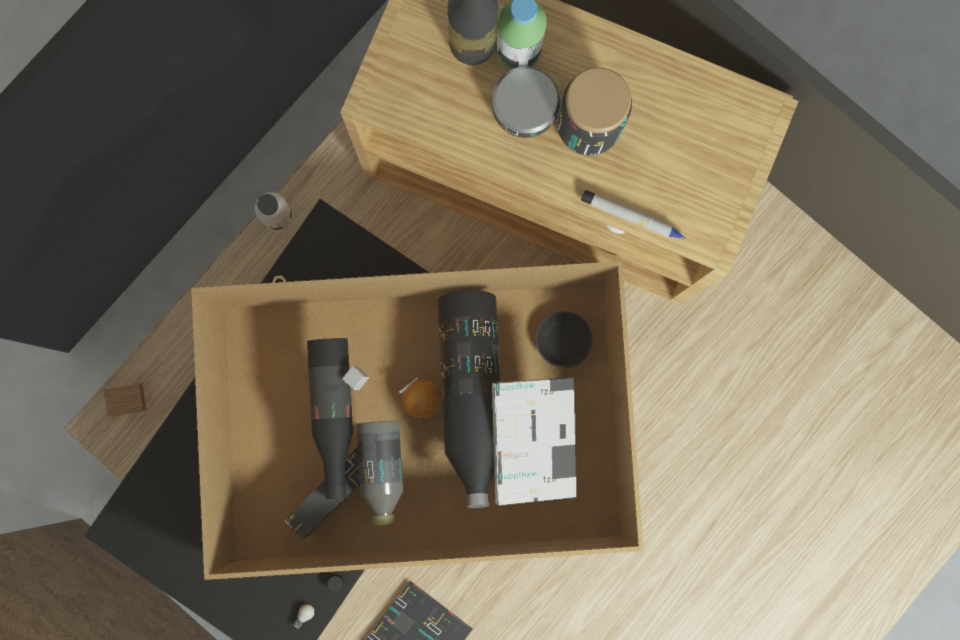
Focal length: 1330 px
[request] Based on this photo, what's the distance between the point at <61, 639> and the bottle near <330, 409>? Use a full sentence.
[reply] As the crow flies, the point at <61, 639> to the bottle near <330, 409> is 1.9 ft.
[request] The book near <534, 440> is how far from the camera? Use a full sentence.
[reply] The z-distance from the camera to the book near <534, 440> is 6.2 ft.
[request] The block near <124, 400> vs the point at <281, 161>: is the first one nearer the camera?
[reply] Yes
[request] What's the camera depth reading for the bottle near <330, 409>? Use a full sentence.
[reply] Seen from the camera, the bottle near <330, 409> lies at a depth of 6.3 ft.
